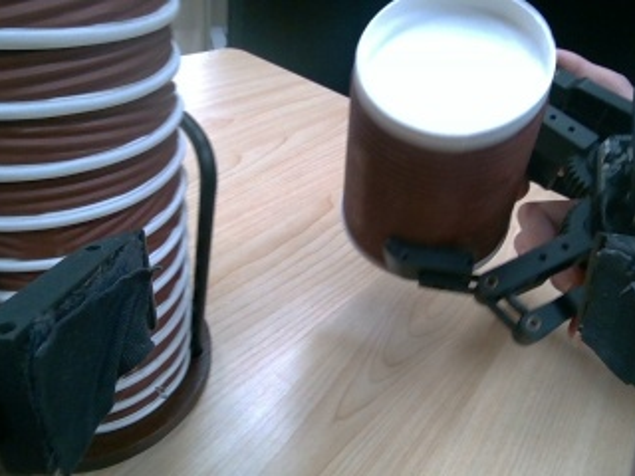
(1) How far is the held cup seen at (441, 127) to point (26, 94)?
Solution: 116mm
(2) What's the as-the-crow-flies distance from point (483, 155) to point (630, 346)?
Solution: 86mm
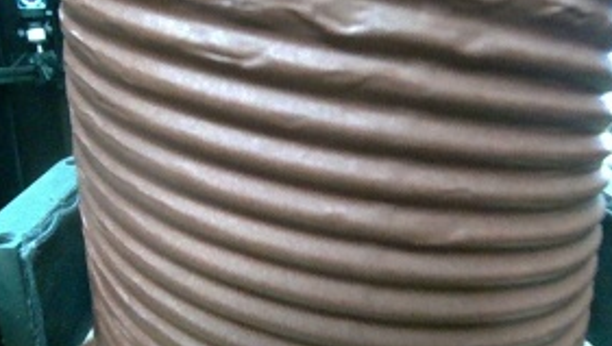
(3) How far is point (20, 327) to point (46, 1)?
Solution: 1479mm
(4) What's the as-the-crow-flies distance from point (35, 133) to point (16, 112)?
Solution: 92mm
